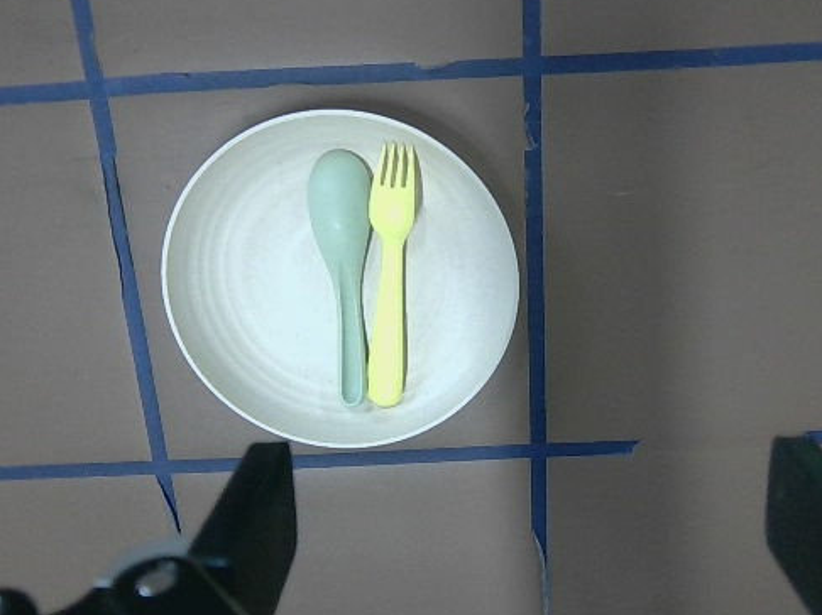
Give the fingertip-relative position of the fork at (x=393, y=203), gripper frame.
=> Left: 6.1 centimetres, up: 1.7 centimetres, forward: 28.3 centimetres.
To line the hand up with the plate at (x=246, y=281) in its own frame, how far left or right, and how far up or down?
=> Left: 15.2 centimetres, down: 3.2 centimetres.
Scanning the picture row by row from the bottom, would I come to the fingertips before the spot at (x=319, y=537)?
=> No.
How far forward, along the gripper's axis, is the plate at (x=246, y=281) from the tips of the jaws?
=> 30.3 centimetres.
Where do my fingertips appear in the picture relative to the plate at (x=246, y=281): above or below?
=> Below.
